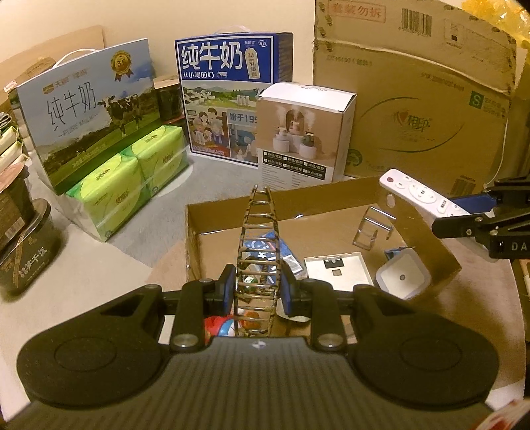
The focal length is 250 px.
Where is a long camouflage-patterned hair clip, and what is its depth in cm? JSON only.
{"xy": [258, 231], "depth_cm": 14.1}
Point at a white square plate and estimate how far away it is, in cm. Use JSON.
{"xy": [337, 269], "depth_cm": 32.4}
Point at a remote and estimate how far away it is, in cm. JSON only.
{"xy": [414, 193], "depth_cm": 19.6}
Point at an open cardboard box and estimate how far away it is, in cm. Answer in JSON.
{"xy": [314, 199], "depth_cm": 38.1}
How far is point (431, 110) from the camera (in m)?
0.33
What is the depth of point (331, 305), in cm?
8.1
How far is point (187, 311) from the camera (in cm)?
7.7
